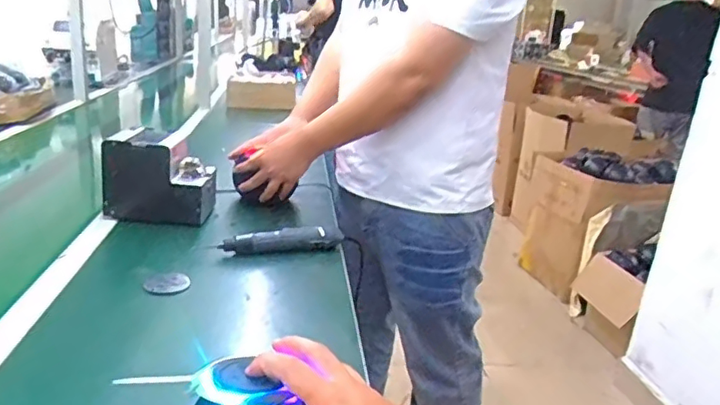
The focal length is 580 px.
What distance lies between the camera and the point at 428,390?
1.35 metres

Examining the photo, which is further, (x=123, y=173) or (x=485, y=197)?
(x=485, y=197)

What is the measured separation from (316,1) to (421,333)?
1634 millimetres

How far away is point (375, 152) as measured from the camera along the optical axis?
3.880 ft

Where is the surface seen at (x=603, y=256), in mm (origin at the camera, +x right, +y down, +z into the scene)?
(1111, 248, 2669)

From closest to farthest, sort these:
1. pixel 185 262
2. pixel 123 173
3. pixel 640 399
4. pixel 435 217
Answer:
pixel 185 262 → pixel 123 173 → pixel 435 217 → pixel 640 399

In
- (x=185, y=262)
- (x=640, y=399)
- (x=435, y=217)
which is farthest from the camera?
(x=640, y=399)

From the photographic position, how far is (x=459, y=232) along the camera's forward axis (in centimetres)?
119.8

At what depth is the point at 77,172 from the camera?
94.33 inches

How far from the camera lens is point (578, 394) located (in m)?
2.19

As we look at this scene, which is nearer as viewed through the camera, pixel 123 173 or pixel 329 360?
pixel 329 360

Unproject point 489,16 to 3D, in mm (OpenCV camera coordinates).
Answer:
(220, -316, 993)

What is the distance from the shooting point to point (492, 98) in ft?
3.78

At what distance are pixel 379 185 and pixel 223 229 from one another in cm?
34.4

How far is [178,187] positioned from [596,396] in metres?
1.82

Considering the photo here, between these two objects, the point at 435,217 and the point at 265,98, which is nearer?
the point at 435,217

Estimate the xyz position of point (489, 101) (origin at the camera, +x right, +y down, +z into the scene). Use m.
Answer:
(0.256, -0.200, 1.153)

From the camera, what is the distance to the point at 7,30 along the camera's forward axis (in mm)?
2104

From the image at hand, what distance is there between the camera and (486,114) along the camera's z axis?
1164 millimetres

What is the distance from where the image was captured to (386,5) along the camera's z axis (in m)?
1.05

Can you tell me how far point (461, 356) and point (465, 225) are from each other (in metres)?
0.33

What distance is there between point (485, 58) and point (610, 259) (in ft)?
6.29

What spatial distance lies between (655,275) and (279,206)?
1.62m
